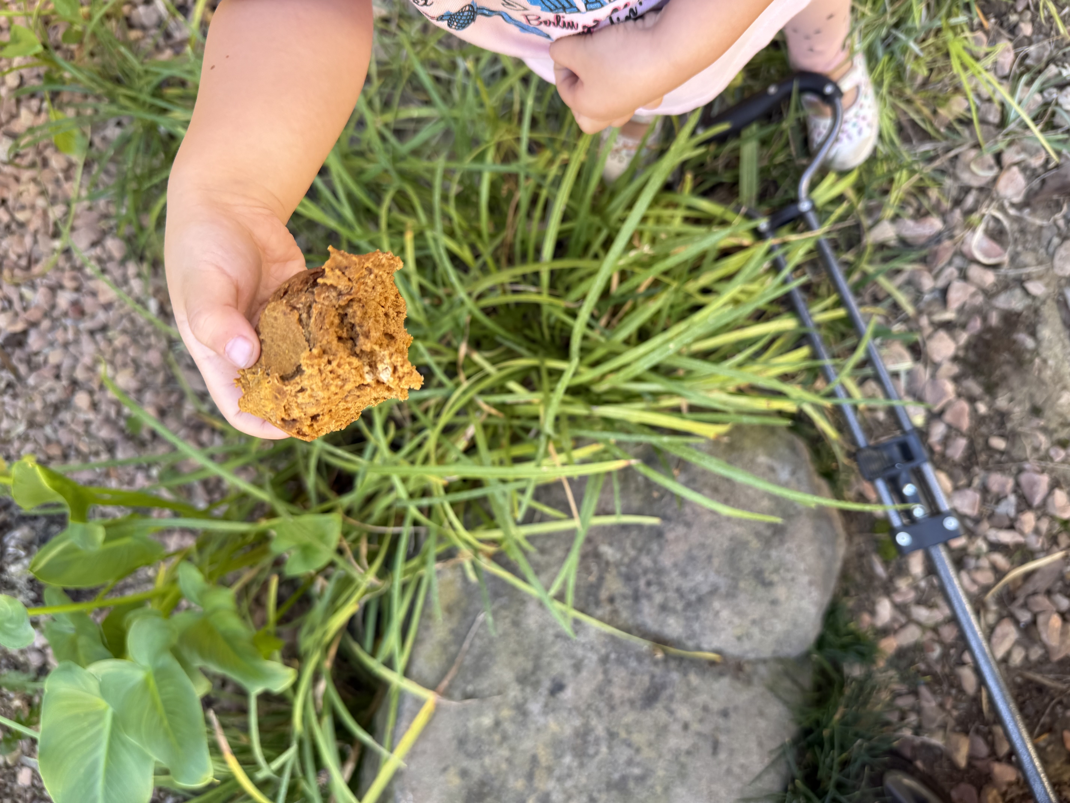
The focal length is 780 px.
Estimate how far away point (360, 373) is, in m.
0.408
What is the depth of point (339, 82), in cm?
56.0
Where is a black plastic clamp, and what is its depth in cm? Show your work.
Location: (891, 456)
Edges: (858, 467), (923, 446)
Apparent size = √((923 − 858)² + (467 − 446)²) = 68 px
Actual size ≈ 5.8 cm
Distance from the camera = focal length × actual size ÷ apparent size = 780 × 5.8 ÷ 68 = 66.5 cm
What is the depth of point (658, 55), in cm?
51.2
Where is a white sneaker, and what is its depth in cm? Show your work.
Location: (853, 120)
Edges: (836, 169), (861, 52)
Apparent size = √((861 − 836)² + (169 − 52)²) = 120 px
Actual size ≈ 11.7 cm
Distance from the camera = focal length × actual size ÷ apparent size = 780 × 11.7 ÷ 120 = 76.0 cm
